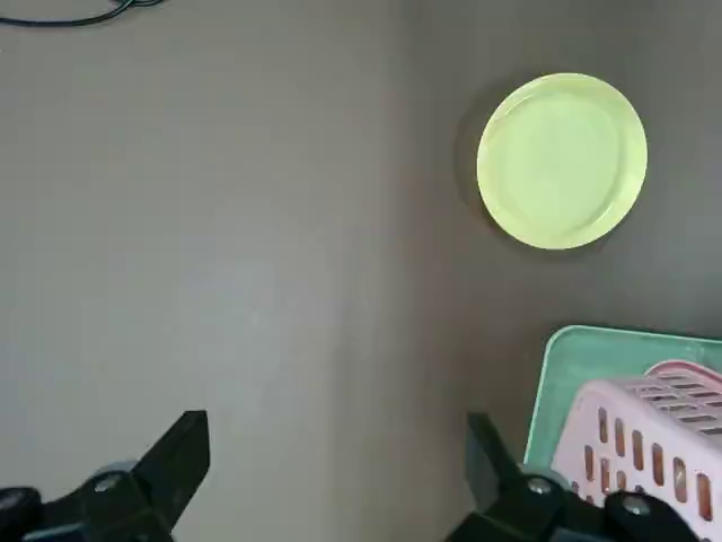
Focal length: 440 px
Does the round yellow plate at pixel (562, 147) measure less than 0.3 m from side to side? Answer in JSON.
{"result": true}
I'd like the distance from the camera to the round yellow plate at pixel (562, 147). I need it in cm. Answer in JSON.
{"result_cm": 48.4}
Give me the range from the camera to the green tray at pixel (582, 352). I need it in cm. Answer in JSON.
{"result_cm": 52.3}
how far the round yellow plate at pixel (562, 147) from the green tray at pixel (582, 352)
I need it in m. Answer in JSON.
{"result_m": 0.242}
